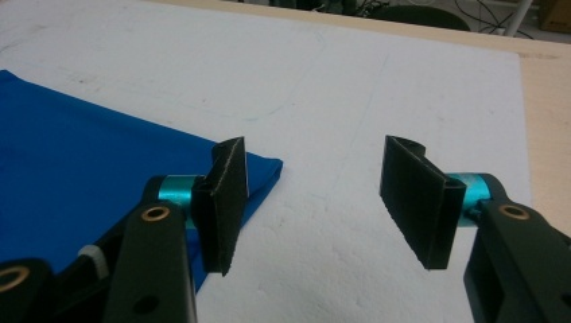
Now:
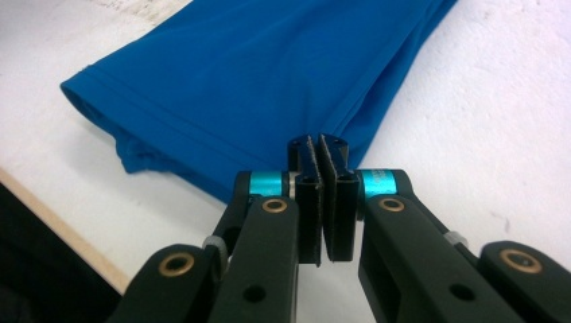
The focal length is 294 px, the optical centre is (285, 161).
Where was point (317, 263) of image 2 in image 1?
on the gripper
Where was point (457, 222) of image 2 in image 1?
out of view
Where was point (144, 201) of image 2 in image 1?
out of view
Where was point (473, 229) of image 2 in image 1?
out of view
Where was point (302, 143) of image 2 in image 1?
on the gripper
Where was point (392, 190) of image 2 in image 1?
on the gripper
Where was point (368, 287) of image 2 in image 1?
on the gripper
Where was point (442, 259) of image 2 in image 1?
on the gripper
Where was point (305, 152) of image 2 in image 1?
on the gripper
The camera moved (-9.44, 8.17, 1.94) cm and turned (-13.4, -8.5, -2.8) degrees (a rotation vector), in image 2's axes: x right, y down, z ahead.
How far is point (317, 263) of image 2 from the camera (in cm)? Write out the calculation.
In image 1: it moves with the camera, so can't triangulate
Estimated depth ≈ 8.5 cm
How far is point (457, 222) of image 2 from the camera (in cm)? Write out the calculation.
In image 1: out of view, so can't triangulate
Estimated depth ≈ 11.9 cm
